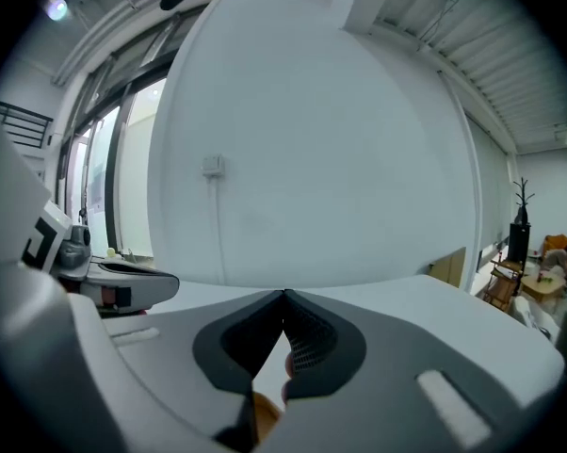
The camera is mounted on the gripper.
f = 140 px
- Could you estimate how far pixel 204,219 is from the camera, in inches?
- The depth is 21.7 inches.
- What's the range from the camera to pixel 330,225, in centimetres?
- Depth: 56.7 centimetres.
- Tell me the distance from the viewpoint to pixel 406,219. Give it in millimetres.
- 571 millimetres.
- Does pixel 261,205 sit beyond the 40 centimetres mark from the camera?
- Yes
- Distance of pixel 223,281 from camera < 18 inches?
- No
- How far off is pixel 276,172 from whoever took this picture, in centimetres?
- I'd estimate 53.8 centimetres.
